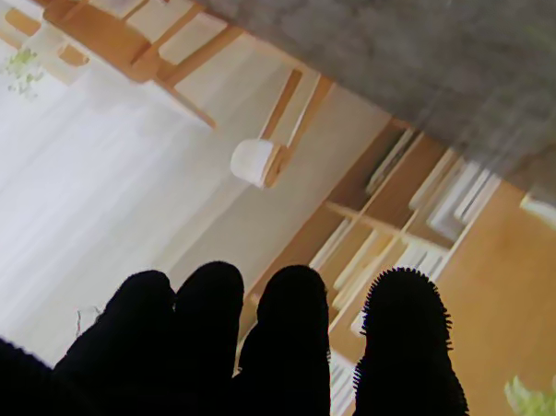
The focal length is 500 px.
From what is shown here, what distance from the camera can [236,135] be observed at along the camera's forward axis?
0.512 meters

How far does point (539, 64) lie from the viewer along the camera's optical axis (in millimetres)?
327

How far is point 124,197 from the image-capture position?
47.3 centimetres

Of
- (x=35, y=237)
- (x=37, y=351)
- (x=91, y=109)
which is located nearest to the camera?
(x=37, y=351)

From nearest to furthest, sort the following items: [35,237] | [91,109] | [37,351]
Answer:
[37,351], [35,237], [91,109]

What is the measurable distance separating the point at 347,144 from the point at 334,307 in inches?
6.37

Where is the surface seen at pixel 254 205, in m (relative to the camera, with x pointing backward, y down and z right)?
(-0.485, -0.003, -0.024)

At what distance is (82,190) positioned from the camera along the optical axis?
1.546ft

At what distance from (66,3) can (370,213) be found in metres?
0.421

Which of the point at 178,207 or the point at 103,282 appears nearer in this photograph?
the point at 103,282

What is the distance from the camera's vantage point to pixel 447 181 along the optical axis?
51.6cm

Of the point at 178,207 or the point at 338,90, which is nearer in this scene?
the point at 178,207

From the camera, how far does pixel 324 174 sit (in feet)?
1.659

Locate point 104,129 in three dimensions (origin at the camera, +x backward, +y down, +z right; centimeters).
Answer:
(-49.8, -8.2, -17.9)

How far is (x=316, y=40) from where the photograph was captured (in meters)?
0.472

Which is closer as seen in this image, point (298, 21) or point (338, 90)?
point (298, 21)

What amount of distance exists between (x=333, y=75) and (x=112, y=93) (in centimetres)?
23.0

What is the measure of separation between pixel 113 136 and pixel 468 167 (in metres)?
0.342

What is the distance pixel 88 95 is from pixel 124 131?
0.208 feet

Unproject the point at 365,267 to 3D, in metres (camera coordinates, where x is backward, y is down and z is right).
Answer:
(-0.473, 0.050, 0.071)

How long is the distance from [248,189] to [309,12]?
16.8cm

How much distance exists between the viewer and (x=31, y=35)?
534mm

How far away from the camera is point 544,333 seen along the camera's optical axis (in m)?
0.470
